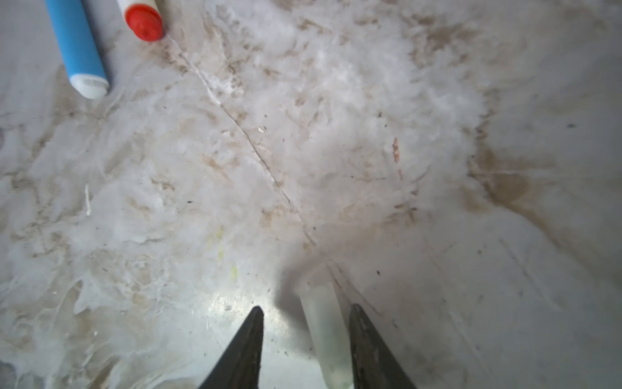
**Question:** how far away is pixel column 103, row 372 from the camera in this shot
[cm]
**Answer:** 13 cm

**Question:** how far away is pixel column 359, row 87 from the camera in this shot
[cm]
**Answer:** 9 cm

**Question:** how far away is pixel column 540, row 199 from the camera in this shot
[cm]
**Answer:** 8 cm

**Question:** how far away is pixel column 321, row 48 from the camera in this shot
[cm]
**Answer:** 10 cm

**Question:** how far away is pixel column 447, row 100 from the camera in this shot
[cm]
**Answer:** 9 cm

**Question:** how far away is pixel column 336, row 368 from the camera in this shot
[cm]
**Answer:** 10 cm

